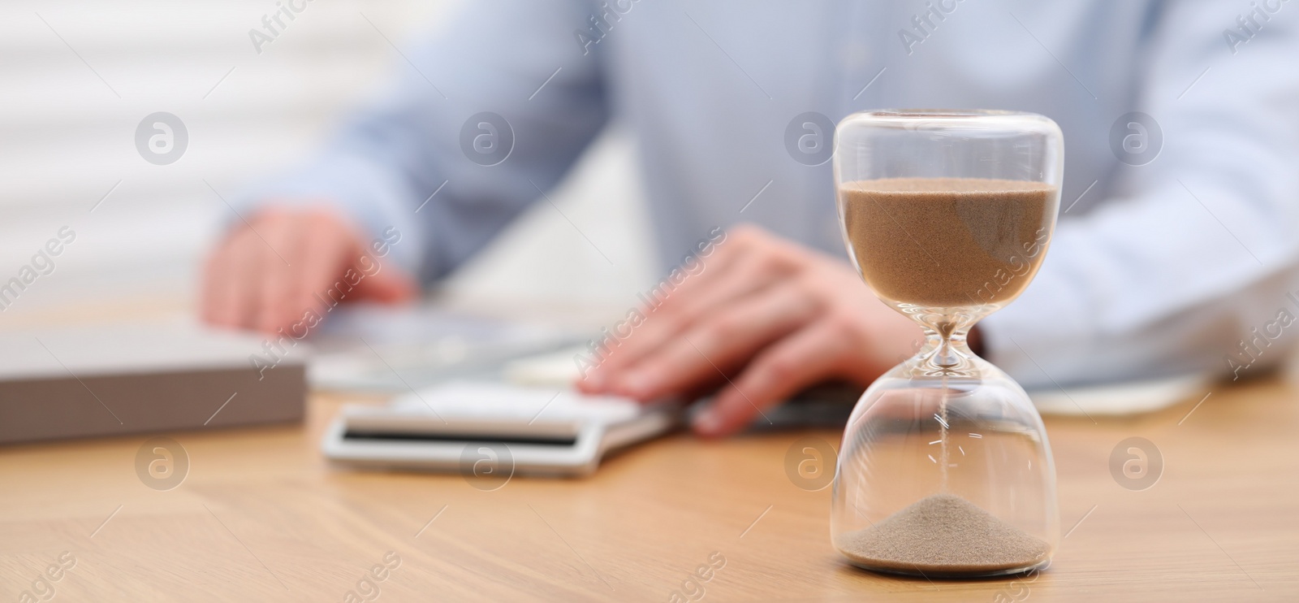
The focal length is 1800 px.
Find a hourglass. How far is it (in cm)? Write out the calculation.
Location: (945, 399)
Edge pixels: (945, 574), (948, 110)
Size in pixels = √((948 − 945)² + (574 − 110)²) = 464 px
Actual size ≈ 15.4 cm
Depth = focal length × actual size / size in pixels = 1800 × 15.4 / 464 = 59.7 cm
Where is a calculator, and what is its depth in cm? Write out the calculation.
Location: (493, 429)
Edge pixels: (326, 434), (679, 421)
Size in pixels = √((679 − 326)² + (434 − 421)²) = 353 px
Actual size ≈ 14.5 cm
Depth = focal length × actual size / size in pixels = 1800 × 14.5 / 353 = 73.9 cm
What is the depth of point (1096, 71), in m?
1.074
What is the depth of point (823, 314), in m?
0.811
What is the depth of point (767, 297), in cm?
82.9
